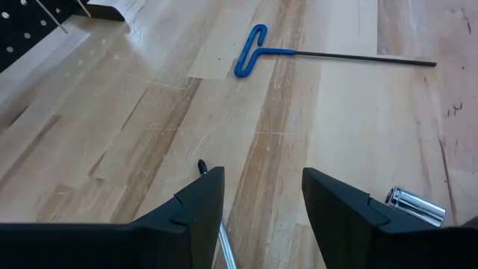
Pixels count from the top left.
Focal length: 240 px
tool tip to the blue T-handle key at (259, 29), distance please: 21.3 centimeters.
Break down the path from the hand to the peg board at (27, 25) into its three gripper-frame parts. Left by 27.5 centimeters; up by 8.4 centimeters; forward by 22.7 centimeters.
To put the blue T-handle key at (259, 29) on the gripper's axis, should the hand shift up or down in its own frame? Up.
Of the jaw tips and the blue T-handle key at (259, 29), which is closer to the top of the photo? The blue T-handle key at (259, 29).
